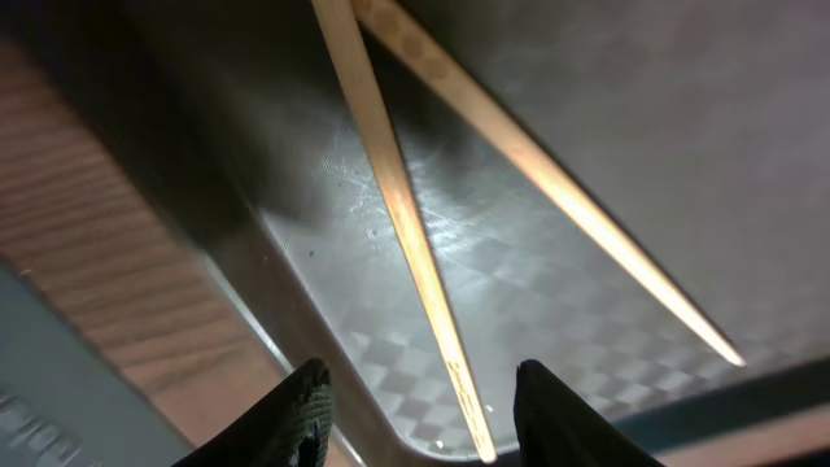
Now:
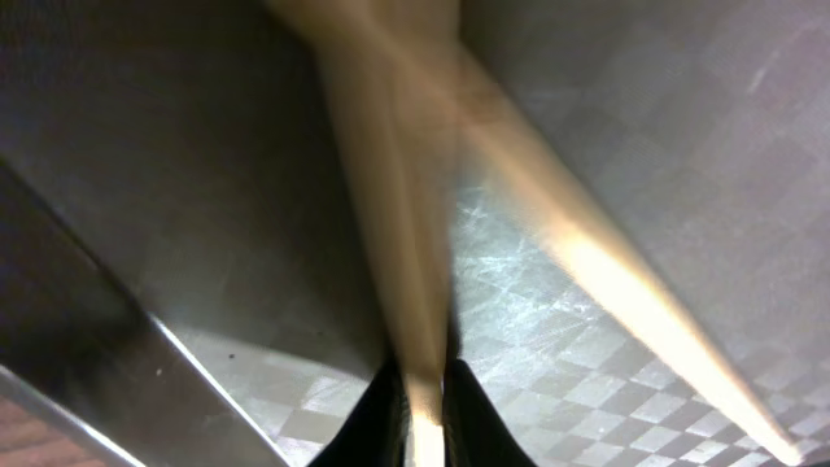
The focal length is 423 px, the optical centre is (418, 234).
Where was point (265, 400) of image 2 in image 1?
[332, 292]
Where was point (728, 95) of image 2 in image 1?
[632, 56]
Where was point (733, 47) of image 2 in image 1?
[630, 25]
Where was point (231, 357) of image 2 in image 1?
[311, 254]
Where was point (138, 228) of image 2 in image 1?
[264, 153]
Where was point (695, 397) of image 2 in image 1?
[652, 299]
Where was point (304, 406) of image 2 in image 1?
[359, 299]
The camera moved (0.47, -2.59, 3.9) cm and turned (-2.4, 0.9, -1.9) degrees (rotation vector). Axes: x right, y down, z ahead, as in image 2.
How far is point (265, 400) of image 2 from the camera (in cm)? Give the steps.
In image 1: (332, 292)
Lens distortion: small
With the camera's turn undone = (332, 292) rotated by (2.4, -0.9, 1.9) degrees = (324, 271)
Parallax in y = 271 - 400 = -129 px
Pixels from centre = 271 - 234 = 37 px
Depth = (focal length * move down - pixels from centre * move ahead) / parallax = (423 * (-2.59) - 37 * 3.9) / (-129) = (-1095.57 - 144.3) / (-129) = -1239.87 / (-129) = 9.6 cm
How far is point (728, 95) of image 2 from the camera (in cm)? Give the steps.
In image 1: (632, 56)
Lens distortion: small
With the camera's turn undone = (632, 56) rotated by (2.4, -0.9, 1.9) degrees = (634, 44)
Parallax in x = 634 - 728 = -94 px
Pixels from centre = 634 - 418 = 216 px
Depth = (focal length * move right - pixels from centre * move ahead) / parallax = (423 * 0.47 - 216 * 3.9) / (-94) = (198.81 - 842.4) / (-94) = -643.59 / (-94) = 6.8 cm
